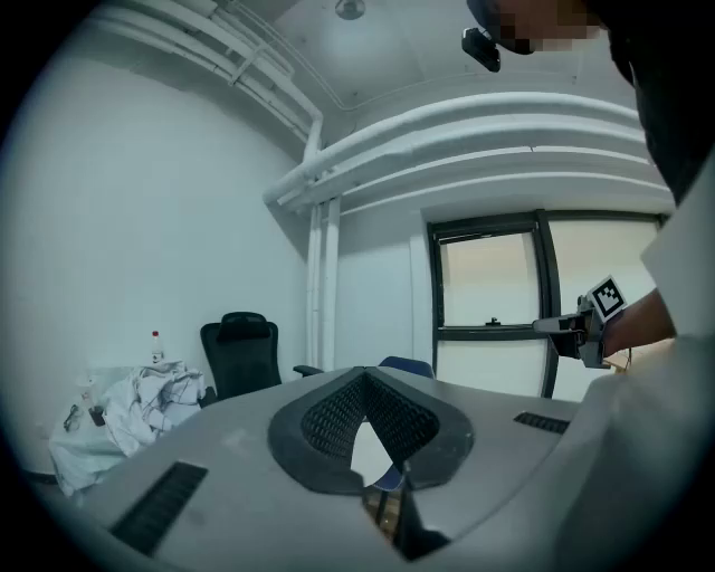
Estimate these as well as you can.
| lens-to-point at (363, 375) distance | 10.0 centimetres |
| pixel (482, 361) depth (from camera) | 102.0 centimetres |
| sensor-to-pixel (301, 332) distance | 148.1 centimetres |
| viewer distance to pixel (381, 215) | 126.5 centimetres |
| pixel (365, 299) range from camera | 124.9 centimetres |
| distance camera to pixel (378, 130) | 68.9 centimetres |
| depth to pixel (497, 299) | 105.2 centimetres |
